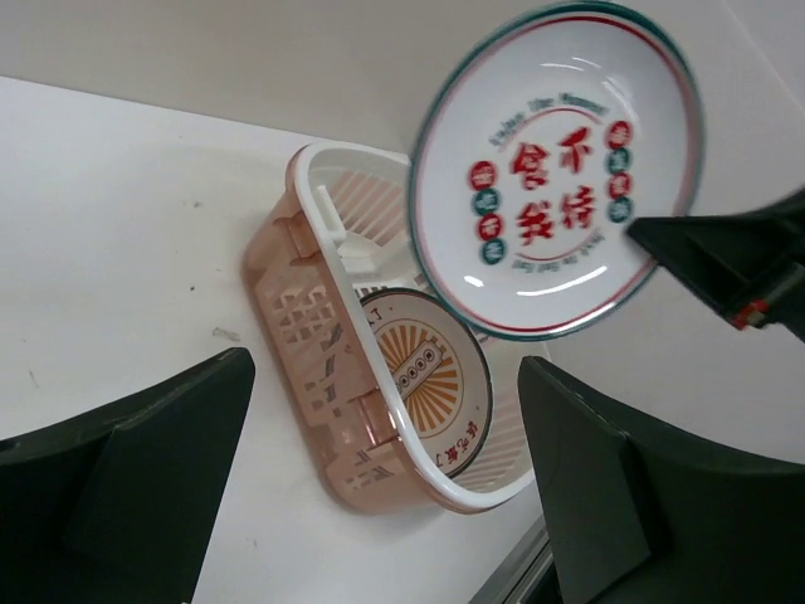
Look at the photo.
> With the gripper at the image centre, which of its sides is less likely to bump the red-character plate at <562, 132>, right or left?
Left
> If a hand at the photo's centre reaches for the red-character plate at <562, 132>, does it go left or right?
Right
